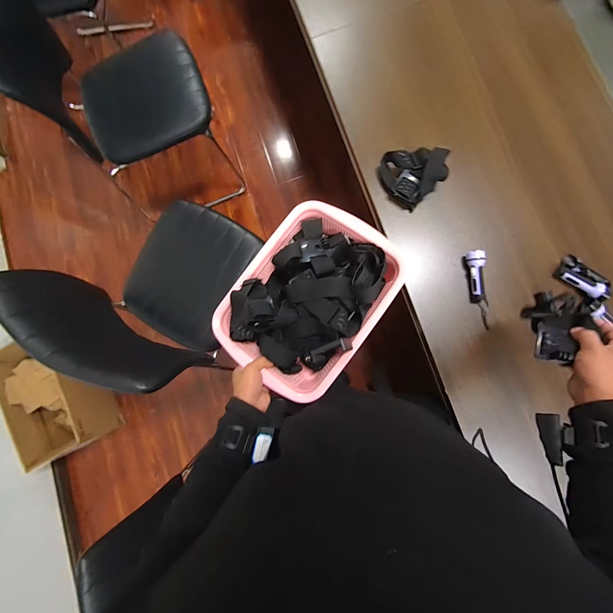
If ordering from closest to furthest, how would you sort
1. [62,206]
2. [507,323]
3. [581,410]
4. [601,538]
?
[601,538] < [581,410] < [507,323] < [62,206]

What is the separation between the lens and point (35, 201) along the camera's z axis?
1399mm

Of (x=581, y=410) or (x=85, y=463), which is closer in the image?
(x=581, y=410)

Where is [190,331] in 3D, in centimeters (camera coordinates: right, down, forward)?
(-38.0, 8.1, 96.1)

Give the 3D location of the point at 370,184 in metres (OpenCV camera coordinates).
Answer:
(0.150, -0.286, 0.686)

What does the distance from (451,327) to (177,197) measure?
4.276ft

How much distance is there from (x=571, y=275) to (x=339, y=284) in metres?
0.48

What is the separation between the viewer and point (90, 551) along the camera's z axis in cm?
56.0

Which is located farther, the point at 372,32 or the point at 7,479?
the point at 7,479

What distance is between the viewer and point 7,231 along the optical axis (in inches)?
54.02

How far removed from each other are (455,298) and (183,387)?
117.3 centimetres

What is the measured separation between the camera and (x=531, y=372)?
60.0 cm

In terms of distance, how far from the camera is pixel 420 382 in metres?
0.73

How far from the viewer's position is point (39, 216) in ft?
4.54

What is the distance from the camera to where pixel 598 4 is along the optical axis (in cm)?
68.0

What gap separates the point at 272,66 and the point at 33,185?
4.326 feet

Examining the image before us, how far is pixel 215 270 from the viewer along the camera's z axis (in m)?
0.96

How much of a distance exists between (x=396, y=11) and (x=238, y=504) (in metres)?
1.24

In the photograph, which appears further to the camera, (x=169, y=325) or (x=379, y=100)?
(x=169, y=325)

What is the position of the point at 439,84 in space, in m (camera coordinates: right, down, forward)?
(0.305, -0.510, 0.673)

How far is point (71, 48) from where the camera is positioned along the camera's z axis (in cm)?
142.7

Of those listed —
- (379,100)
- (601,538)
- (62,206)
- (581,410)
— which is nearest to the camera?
(601,538)

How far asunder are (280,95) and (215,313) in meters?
1.41
